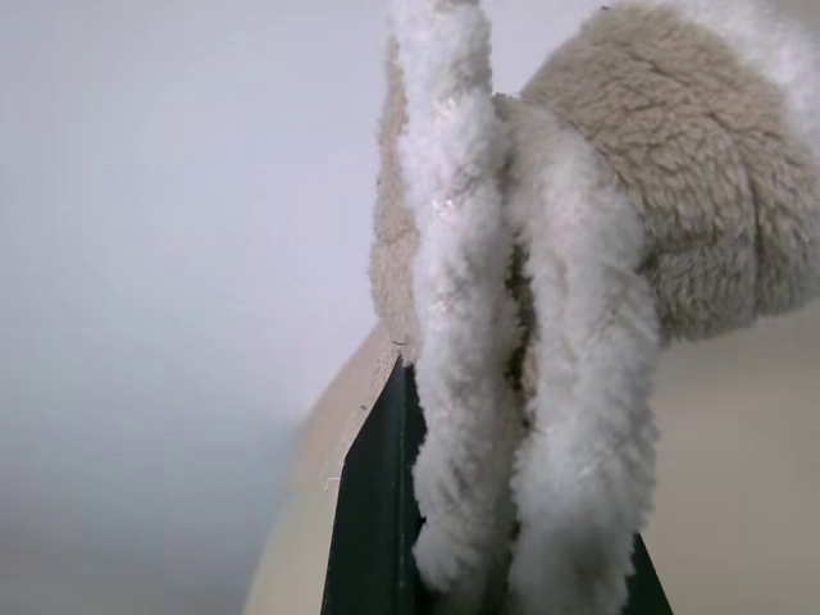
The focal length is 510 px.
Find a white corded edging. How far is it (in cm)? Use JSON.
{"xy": [454, 141], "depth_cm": 6.0}
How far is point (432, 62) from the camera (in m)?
0.061
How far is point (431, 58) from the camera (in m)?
0.061
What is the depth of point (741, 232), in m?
0.070
